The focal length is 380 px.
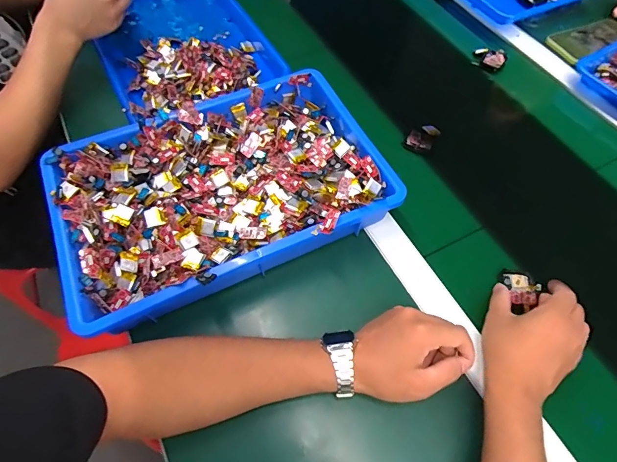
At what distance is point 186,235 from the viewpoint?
0.407m

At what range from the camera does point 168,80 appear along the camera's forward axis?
55.4cm

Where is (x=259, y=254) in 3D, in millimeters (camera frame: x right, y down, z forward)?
(-50, 24, 395)

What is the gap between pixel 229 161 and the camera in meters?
0.467

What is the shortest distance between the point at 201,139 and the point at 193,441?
34.2 centimetres

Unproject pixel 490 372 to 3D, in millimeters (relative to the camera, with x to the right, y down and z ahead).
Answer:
(172, 133, 361)

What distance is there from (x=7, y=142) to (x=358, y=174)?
46.6cm

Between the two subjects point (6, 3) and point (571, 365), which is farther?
point (6, 3)

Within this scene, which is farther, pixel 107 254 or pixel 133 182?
pixel 133 182

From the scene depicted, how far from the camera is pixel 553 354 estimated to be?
13.72 inches

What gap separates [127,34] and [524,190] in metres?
1.138

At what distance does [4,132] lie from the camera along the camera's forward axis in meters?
0.501

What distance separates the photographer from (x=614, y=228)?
1.020m

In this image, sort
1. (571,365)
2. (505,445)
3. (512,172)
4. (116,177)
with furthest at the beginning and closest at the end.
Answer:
(512,172) → (116,177) → (571,365) → (505,445)

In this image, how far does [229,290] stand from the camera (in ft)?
1.429

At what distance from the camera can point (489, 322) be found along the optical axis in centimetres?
39.5

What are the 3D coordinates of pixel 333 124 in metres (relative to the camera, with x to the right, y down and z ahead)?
(0.033, -0.142, 0.513)

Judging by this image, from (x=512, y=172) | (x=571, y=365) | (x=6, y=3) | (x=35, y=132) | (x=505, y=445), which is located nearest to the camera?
(x=505, y=445)

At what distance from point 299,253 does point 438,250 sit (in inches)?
6.83

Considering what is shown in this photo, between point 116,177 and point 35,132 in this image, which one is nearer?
point 116,177

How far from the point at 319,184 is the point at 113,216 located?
0.741ft

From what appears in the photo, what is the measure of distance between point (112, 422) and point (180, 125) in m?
0.335

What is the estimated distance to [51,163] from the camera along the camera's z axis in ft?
1.477
